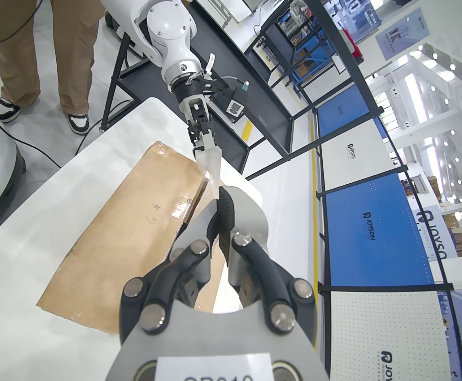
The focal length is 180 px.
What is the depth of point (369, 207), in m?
2.141
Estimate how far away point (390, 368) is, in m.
1.229
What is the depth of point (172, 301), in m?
0.063
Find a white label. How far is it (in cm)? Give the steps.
Position in the image: (254, 367)
Opposite edges: (156, 367), (271, 367)
Span in pixels = 271 − 156 = 115 px
Actual span ≈ 3.5 cm
Distance from the camera = focal length × actual span ÷ span in pixels = 180 × 3.5 ÷ 115 = 5.5 cm
